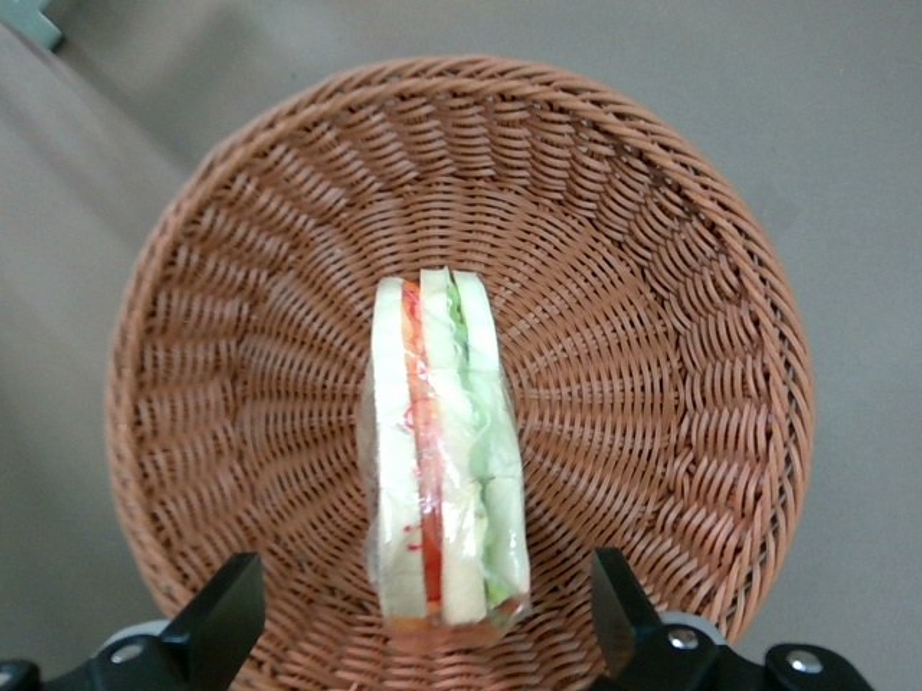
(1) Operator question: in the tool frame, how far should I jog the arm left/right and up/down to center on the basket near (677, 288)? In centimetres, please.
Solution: 10.9 centimetres to the right / 6.6 centimetres up
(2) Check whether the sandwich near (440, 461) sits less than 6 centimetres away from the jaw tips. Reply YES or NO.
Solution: YES
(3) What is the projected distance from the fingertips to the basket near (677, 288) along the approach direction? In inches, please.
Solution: 4.0 inches
